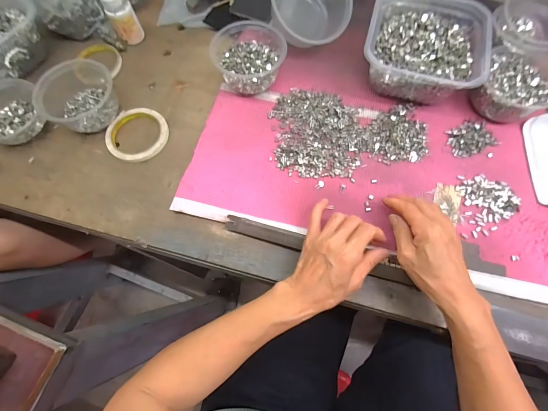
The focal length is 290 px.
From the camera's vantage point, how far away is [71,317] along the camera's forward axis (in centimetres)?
88.9

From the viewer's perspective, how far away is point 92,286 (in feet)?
3.01

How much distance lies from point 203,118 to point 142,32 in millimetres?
226

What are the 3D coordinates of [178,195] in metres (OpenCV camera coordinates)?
(-0.138, -0.014, 0.416)

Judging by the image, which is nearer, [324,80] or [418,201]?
[418,201]

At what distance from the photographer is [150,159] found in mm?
457

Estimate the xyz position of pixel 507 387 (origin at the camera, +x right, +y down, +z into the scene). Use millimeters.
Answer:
(222, 173, 274)

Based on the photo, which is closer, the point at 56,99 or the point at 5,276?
the point at 56,99

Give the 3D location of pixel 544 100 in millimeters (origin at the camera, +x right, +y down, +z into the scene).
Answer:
(376, -146, 401)

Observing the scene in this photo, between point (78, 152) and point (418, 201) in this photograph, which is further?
point (78, 152)

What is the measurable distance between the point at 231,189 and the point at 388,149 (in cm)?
24.5

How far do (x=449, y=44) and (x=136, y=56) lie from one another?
0.54 metres

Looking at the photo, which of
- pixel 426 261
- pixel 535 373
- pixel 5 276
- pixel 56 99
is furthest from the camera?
pixel 535 373

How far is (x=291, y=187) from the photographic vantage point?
1.401 feet

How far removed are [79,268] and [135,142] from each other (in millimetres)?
539

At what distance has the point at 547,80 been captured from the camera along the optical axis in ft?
1.41

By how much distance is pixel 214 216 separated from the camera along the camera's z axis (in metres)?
0.41

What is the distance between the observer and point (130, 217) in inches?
16.74

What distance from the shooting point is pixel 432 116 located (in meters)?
0.46

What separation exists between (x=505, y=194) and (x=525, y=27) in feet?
0.95

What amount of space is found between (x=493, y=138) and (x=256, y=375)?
52.5 cm

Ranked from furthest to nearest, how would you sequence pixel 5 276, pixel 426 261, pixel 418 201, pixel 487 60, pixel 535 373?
1. pixel 535 373
2. pixel 5 276
3. pixel 487 60
4. pixel 418 201
5. pixel 426 261

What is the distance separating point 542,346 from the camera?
0.35m
